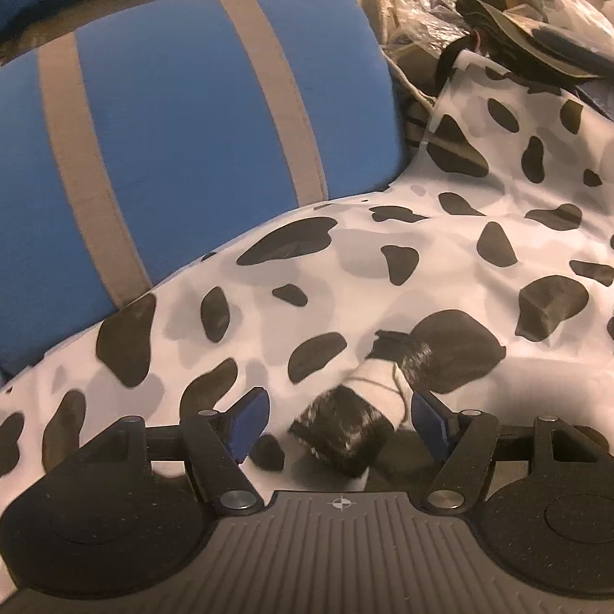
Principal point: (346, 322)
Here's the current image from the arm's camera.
Measured from the camera, what are the coordinates of the small furry black-and-white roll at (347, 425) along x right, y down, z forward? Please use inches. (0.1, 2.2, 6.8)
